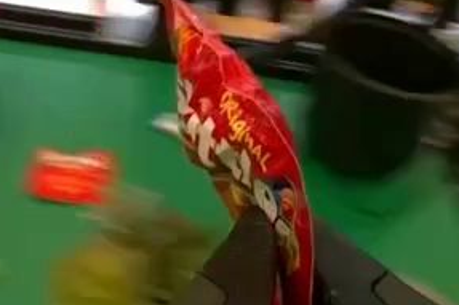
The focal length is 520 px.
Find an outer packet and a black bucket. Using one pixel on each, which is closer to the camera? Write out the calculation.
Outer packet: at (237, 134), depth ≈ 10.3 cm
Black bucket: at (383, 56), depth ≈ 63.4 cm
Depths: 10.3 < 63.4
Answer: outer packet
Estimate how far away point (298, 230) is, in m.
0.087
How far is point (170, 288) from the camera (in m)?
0.337
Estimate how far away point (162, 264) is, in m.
0.342
